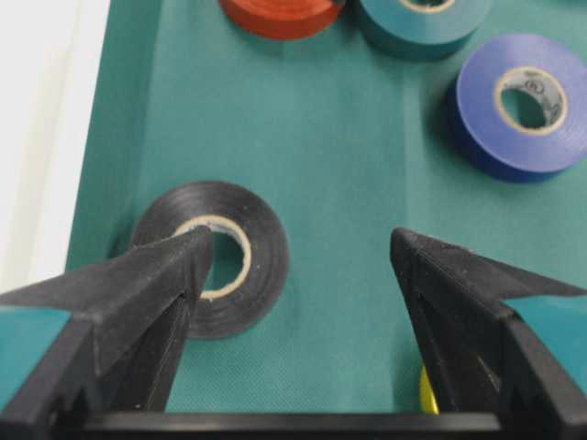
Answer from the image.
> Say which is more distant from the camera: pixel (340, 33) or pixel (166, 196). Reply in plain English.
Farther: pixel (340, 33)
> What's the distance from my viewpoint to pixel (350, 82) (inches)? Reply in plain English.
Pixel (350, 82) sits about 11.6 inches away.
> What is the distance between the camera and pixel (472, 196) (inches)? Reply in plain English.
11.1 inches, roughly.
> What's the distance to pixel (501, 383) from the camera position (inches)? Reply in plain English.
Depth: 3.9 inches.
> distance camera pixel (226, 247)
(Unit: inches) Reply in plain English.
Around 10.5 inches.
